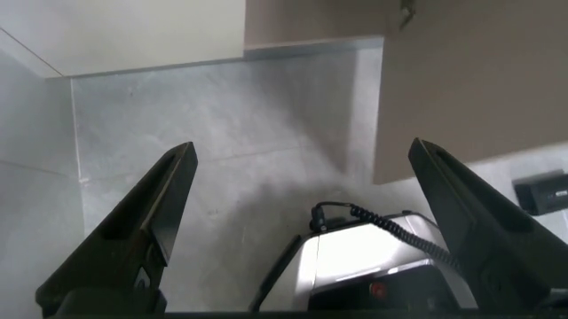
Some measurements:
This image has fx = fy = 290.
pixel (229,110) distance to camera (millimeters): 697
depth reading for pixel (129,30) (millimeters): 422
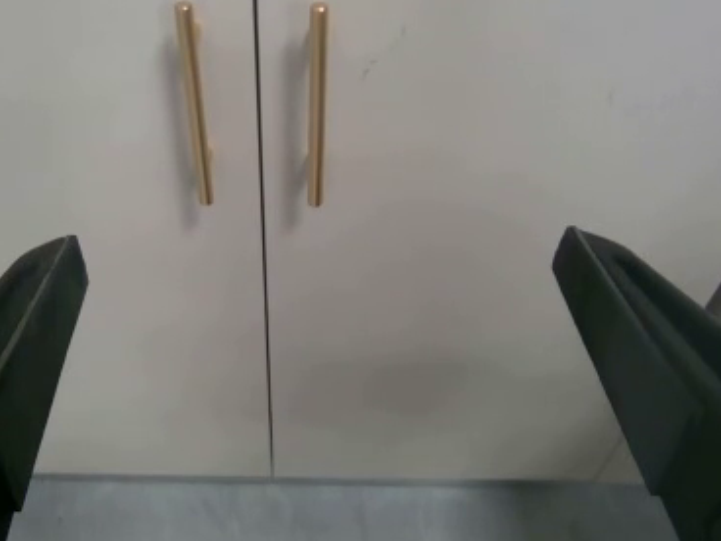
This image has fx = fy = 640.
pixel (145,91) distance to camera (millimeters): 372
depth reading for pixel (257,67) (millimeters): 373
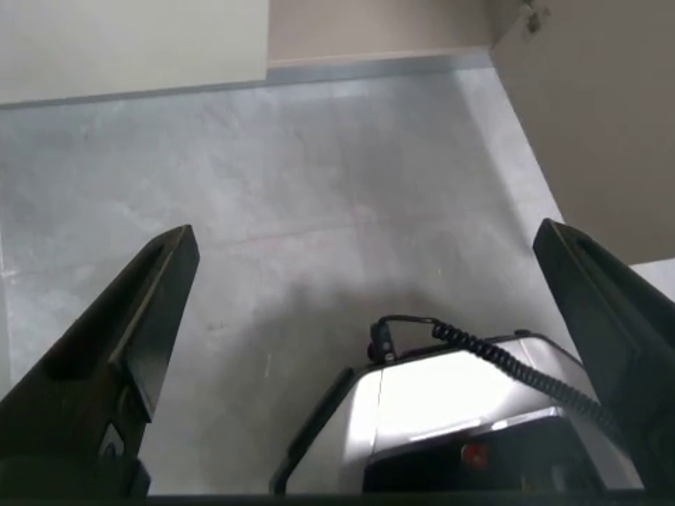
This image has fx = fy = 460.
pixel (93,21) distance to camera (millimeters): 405
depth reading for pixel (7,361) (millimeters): 600
